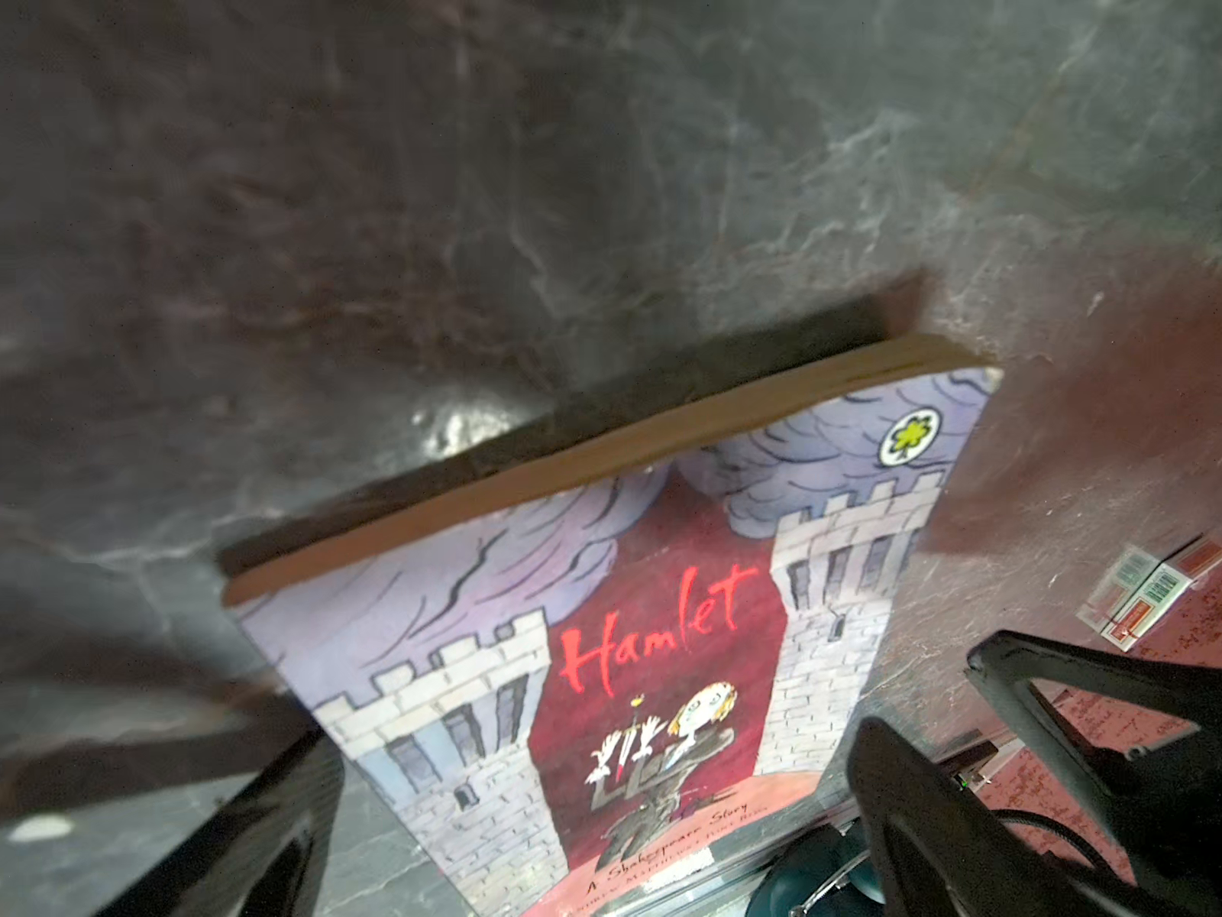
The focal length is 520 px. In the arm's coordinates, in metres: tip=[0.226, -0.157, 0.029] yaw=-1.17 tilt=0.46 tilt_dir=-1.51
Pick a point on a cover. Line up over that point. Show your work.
Cover: at (584, 676)
Going straight down, the gripper lands at: (560, 682)
Offset right in the image ≈ 0.006 m
Offset up in the image ≈ -0.002 m
Image right, in the arm's axes = (cos(yaw), sin(yaw)) = (cos(-1.17), sin(-1.17)) = (0.390, -0.921)
Image up, in the arm's axes = (-sin(yaw), cos(yaw)) = (0.921, 0.390)
Move = offset right * image right + offset up * image up = 0.006 * (0.390, -0.921) + (-0.002) * (0.921, 0.390) = (0.000, -0.006) m
Goal = tip + move = (0.226, -0.157) + (0.000, -0.006) = (0.226, -0.163) m
Distance to move = sqrt(0.000^2 + (-0.006)^2) = 0.006 m
Lined up already (within 0.02 m)? 0.006 < 0.02, so yes
